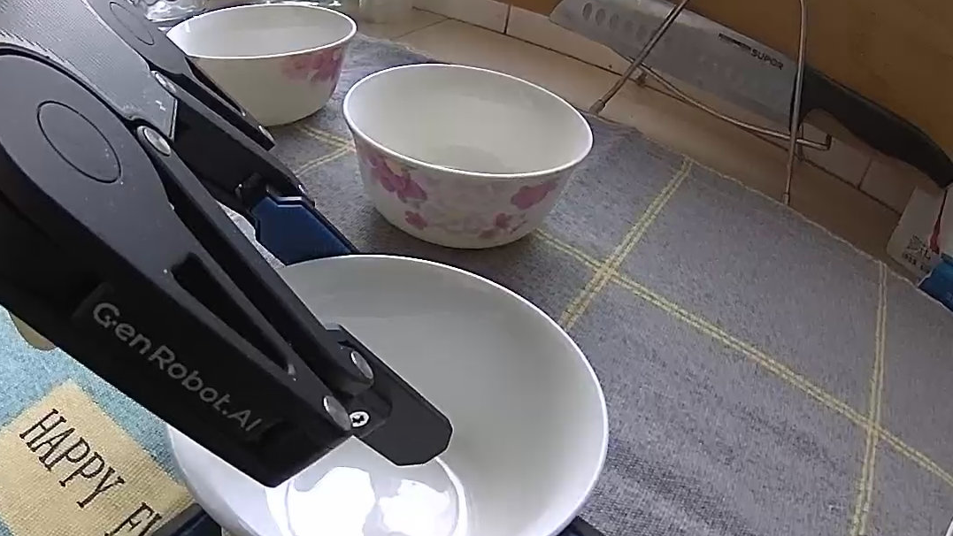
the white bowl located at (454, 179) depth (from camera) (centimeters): 24.1
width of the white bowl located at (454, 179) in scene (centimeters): 8.8
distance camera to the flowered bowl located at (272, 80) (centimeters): 31.6
